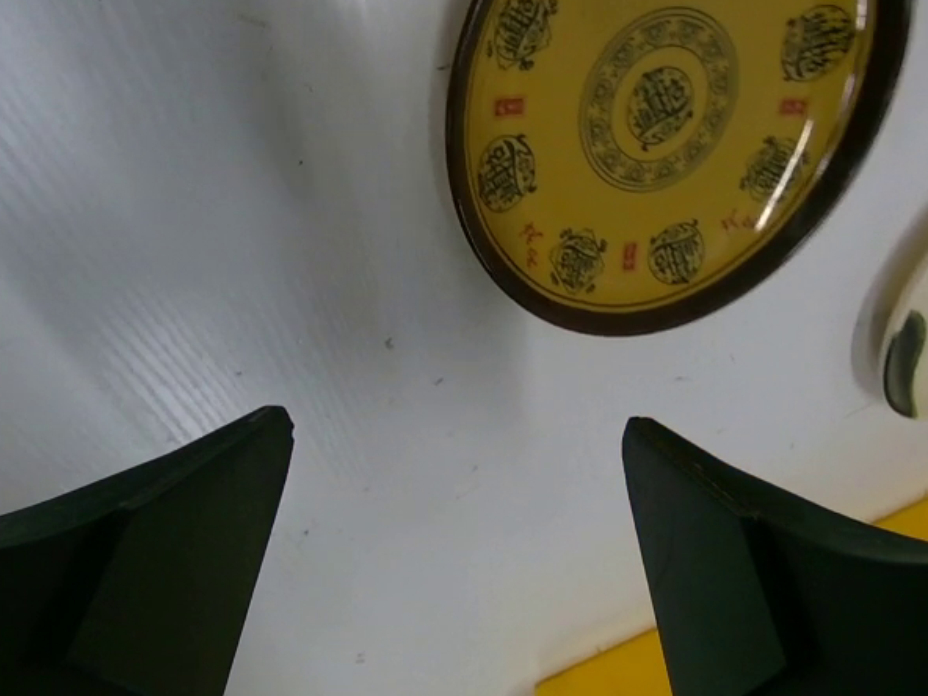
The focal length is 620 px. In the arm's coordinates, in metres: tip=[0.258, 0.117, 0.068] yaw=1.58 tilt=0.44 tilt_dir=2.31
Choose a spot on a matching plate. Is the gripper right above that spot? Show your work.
Matching plate: pixel (667, 130)
Spot straight below the gripper: (393, 296)
Offset right in the picture ≈ 0.090 m
Offset up in the picture ≈ 0.047 m
Picture right, in the arm's axes = (cos(yaw), sin(yaw)) = (cos(1.58), sin(1.58)) = (-0.009, 1.000)
Picture up, in the arm's axes = (-sin(yaw), cos(yaw)) = (-1.000, -0.009)
Move = offset right × picture right + offset up × picture up = 0.090 × (-0.009, 1.000) + 0.047 × (-1.000, -0.009) = (-0.048, 0.090) m
New position = tip + move = (0.258, 0.117) + (-0.048, 0.090) = (0.210, 0.207) m
Length of the move = √((-0.048)² + 0.090²) = 0.102 m
Lined up (within 0.02 m)? 0.102 ≥ 0.02, so no
